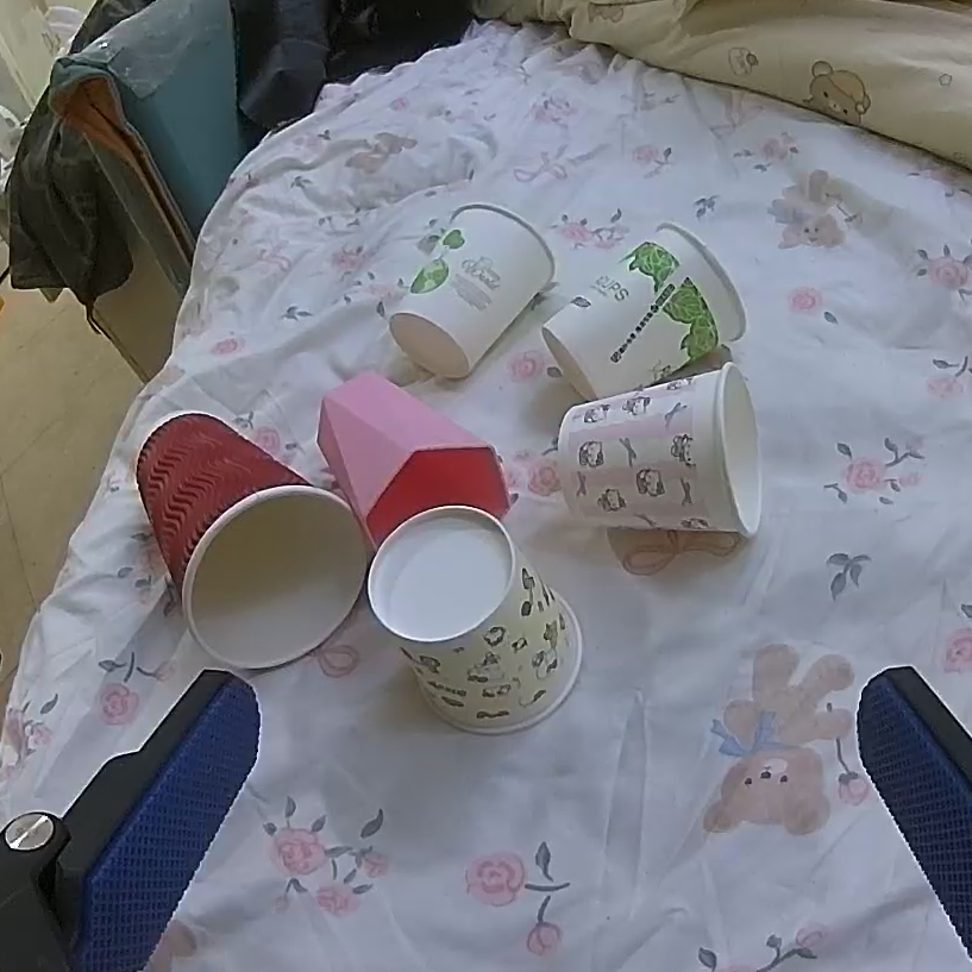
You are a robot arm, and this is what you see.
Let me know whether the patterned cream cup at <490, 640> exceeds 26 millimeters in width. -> yes
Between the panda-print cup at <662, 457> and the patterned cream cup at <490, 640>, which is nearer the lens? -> patterned cream cup
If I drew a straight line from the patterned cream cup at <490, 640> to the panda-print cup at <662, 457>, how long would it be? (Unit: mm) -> 93
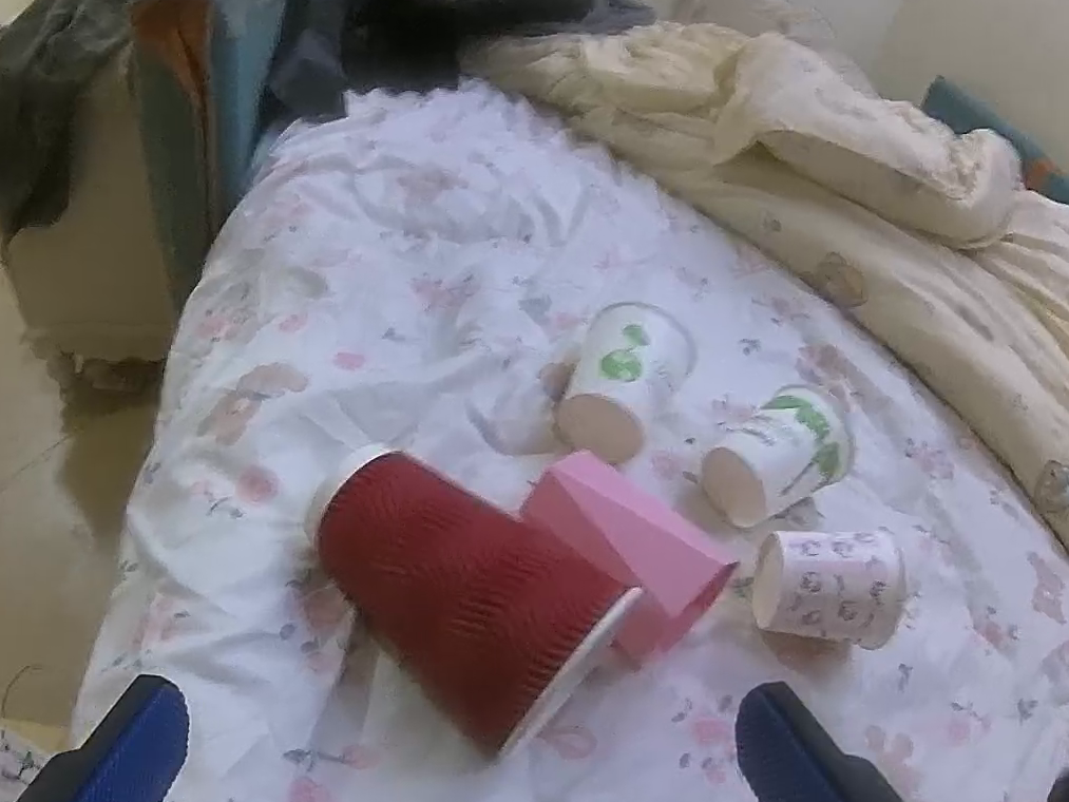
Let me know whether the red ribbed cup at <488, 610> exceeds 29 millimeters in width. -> yes
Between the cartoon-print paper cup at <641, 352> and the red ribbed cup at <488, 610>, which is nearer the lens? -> red ribbed cup
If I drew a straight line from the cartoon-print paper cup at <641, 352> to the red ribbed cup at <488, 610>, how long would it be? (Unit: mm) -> 201
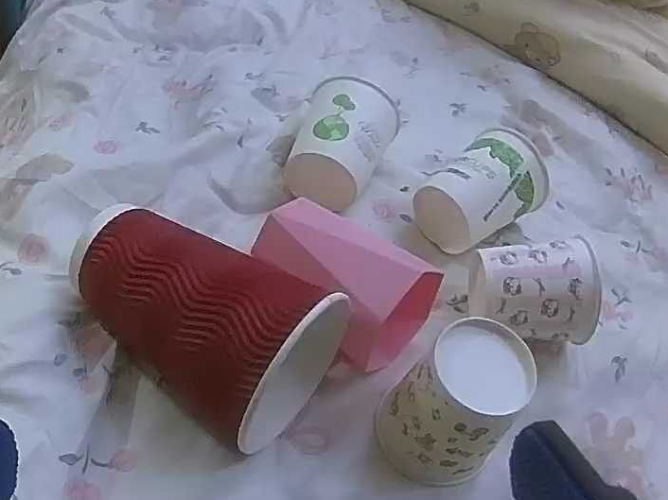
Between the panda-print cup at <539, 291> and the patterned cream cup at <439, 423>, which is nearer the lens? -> patterned cream cup
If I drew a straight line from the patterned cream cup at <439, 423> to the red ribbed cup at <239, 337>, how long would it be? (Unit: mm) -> 101
